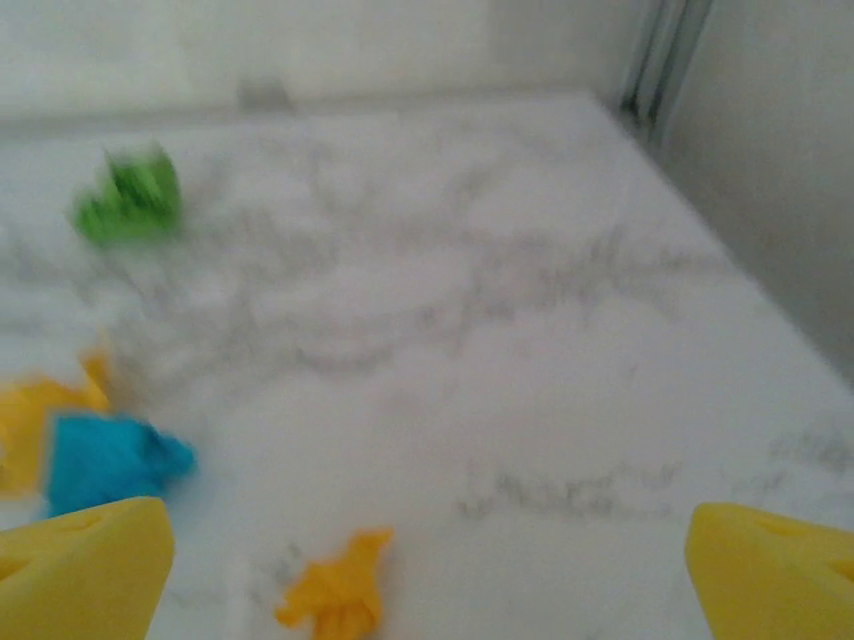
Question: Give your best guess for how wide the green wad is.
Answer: approx. 46 millimeters

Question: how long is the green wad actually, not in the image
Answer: approx. 65 millimeters

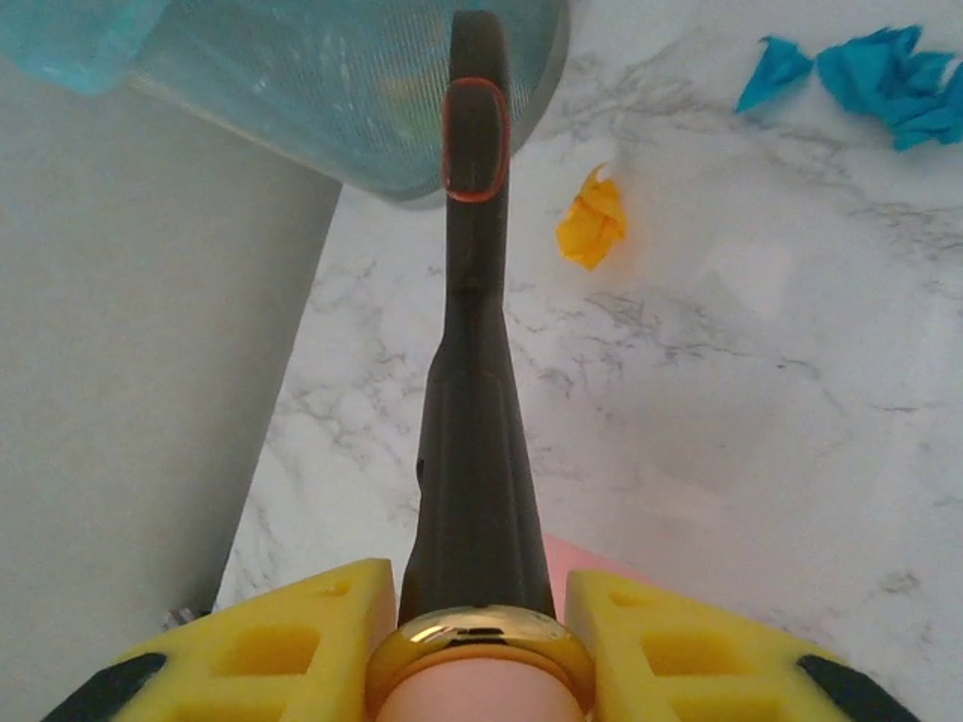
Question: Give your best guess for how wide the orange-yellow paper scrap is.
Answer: approx. 35 millimeters

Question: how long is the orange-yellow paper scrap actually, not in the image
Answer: approx. 51 millimeters

